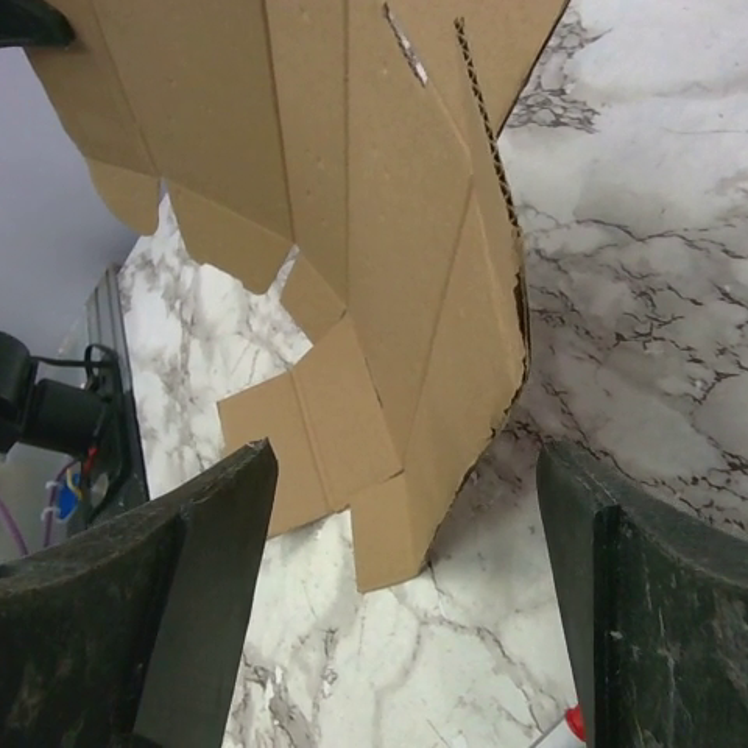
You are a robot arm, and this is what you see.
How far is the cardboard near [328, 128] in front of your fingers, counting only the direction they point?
5.1 inches.

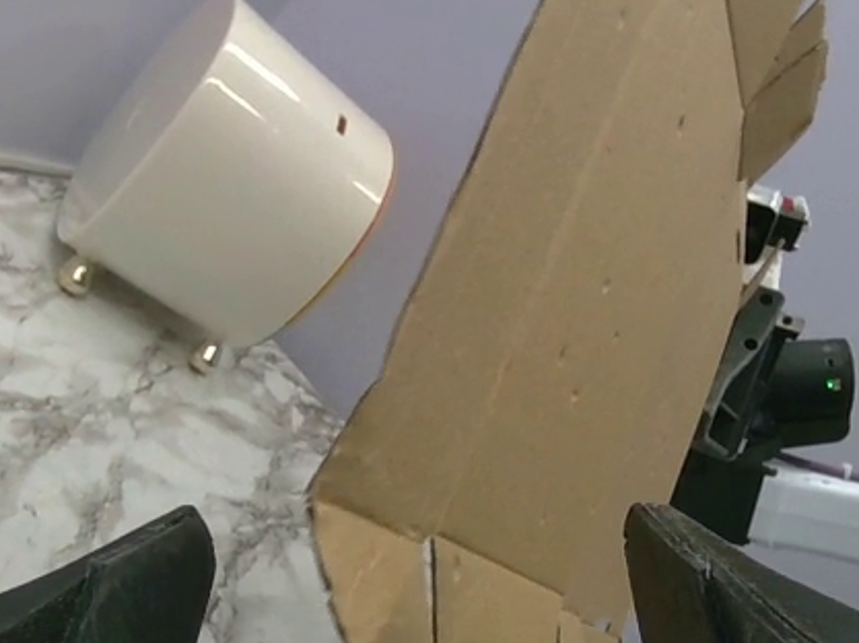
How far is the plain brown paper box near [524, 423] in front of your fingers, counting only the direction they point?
1.7 inches.

